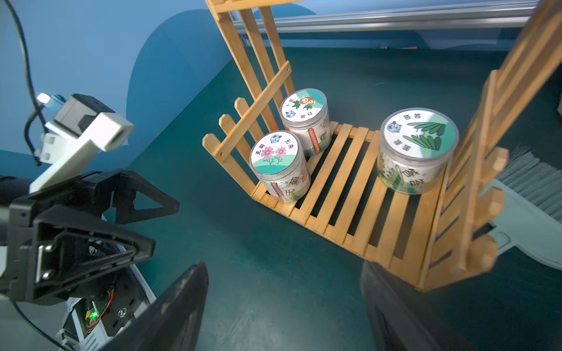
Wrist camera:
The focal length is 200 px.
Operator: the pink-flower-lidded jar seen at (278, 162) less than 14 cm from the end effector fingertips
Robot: No.
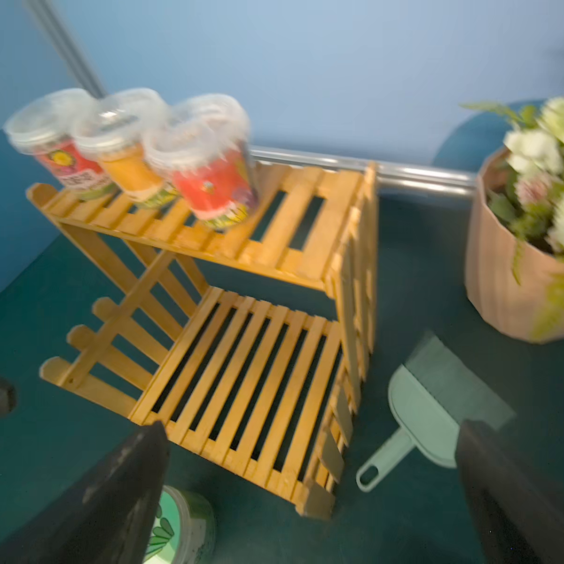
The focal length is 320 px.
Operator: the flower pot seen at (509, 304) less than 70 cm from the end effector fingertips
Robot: Yes.
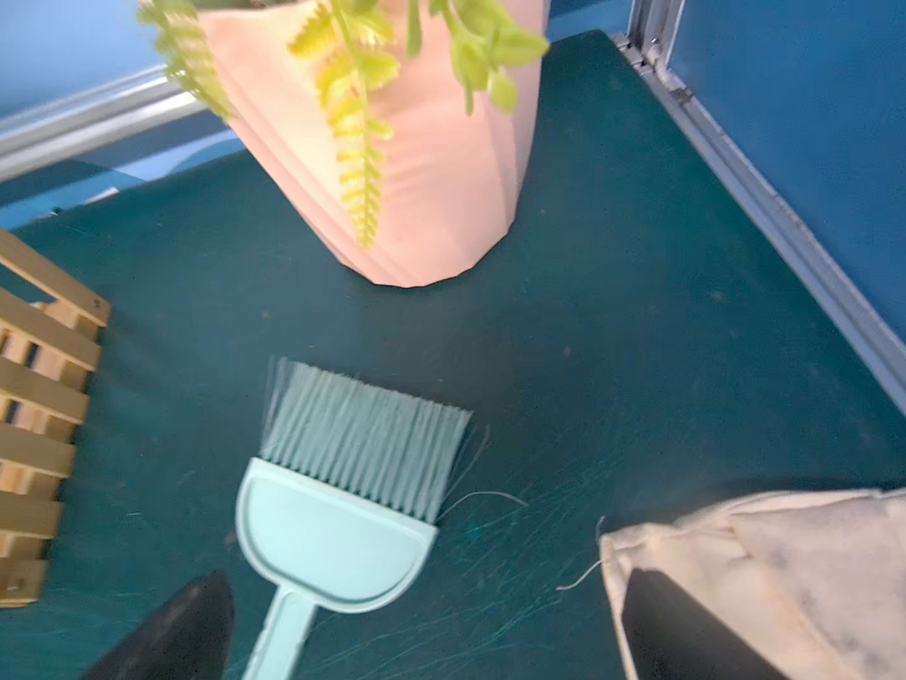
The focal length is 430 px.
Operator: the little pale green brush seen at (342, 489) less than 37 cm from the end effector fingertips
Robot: Yes.
